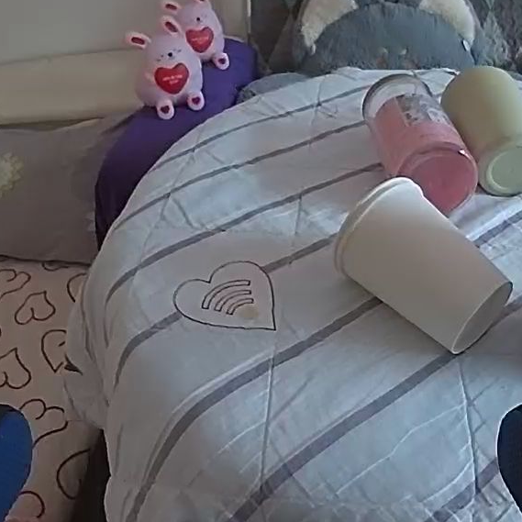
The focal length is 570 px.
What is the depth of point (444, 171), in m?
0.399
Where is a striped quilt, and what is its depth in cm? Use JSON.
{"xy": [306, 497], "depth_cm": 26.2}
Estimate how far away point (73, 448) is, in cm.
77.2
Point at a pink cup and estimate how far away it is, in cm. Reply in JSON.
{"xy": [418, 145], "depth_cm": 39.1}
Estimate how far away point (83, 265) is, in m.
1.085
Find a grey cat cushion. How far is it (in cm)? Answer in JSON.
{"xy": [342, 25], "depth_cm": 108.1}
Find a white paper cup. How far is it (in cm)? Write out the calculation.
Pixel: (398, 244)
Edges: (393, 307), (453, 224)
Size in pixels = sqrt((453 - 393)^2 + (307 - 224)^2) = 102 px
True size: about 6.0 cm
Depth = focal length * true size / size in pixels = 570 * 6.0 / 102 = 33.5 cm
